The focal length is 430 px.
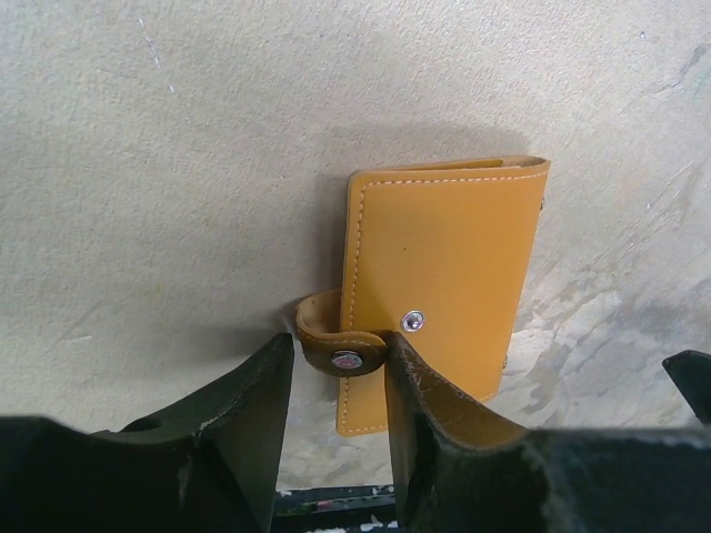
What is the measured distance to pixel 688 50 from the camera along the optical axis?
0.561ft

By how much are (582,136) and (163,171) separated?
15.2 centimetres

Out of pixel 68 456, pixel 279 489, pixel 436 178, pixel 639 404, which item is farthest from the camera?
pixel 639 404

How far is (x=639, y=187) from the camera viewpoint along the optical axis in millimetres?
196

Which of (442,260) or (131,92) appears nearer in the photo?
(131,92)

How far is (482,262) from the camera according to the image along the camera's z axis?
0.477ft

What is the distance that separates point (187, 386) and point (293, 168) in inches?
3.22

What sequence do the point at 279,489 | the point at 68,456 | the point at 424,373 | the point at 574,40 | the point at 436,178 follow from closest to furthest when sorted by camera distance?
the point at 68,456, the point at 424,373, the point at 436,178, the point at 574,40, the point at 279,489

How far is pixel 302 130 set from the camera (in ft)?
0.41

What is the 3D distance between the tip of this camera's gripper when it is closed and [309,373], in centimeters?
2.5

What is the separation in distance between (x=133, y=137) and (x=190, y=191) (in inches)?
0.75

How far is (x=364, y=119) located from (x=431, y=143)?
2.6 cm

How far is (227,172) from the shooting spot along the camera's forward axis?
12.0 centimetres

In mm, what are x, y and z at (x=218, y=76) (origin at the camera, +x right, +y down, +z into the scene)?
(-36, -49, 109)

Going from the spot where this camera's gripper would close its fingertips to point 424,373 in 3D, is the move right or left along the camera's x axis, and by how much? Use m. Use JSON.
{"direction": "right", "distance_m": 0.023}

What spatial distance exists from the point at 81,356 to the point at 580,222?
19.6cm

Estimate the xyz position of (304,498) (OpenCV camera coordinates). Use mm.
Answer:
(-26, 104, 197)

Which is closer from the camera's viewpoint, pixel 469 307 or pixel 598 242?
pixel 469 307

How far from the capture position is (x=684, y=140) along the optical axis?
0.639 ft

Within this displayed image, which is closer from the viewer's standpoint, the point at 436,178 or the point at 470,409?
the point at 470,409

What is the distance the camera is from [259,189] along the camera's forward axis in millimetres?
126

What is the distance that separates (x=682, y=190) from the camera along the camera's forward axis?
0.690 ft

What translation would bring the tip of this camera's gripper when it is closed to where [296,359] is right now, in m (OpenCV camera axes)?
(-0.016, 0.008, 0.011)

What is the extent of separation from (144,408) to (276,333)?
4.9 cm

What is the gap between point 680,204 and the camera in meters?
0.21

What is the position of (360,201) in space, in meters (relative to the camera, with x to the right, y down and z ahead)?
(0.000, -0.019, 0.121)

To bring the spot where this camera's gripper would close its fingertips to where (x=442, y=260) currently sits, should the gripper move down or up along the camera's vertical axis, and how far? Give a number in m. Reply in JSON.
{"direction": "up", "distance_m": 0.028}
